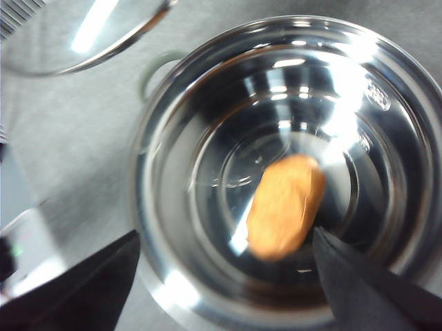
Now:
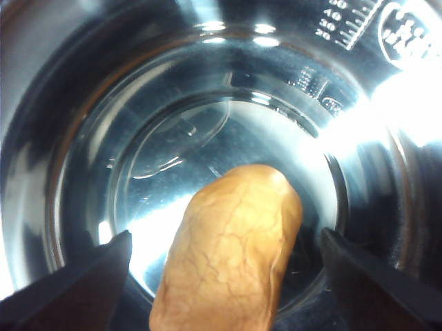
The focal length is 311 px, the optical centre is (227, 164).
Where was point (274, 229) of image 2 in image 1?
[307, 180]
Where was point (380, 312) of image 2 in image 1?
on the gripper
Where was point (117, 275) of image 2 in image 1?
on the gripper
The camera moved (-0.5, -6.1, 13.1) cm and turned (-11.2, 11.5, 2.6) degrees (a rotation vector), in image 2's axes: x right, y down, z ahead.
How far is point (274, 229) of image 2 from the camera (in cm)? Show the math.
Same point in image 1: (307, 180)
Lens distortion: small
Without the rotation = (307, 180) rotated by (11.2, -11.5, -2.6) degrees = (242, 117)
Disparity in y = 117 - 229 = -112 px
Pixels from centre = 117 - 164 = -47 px
Depth = (focal length * move down - pixels from centre * move ahead) / disparity = (311 * (-6.1) - (-47) * 13.1) / (-112) = (-1897.1 - (-615.7)) / (-112) = -1281.4 / (-112) = 11.4 cm
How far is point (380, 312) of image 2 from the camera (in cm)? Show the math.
Same point in image 1: it moves with the camera, so can't triangulate
Depth: about 8.6 cm
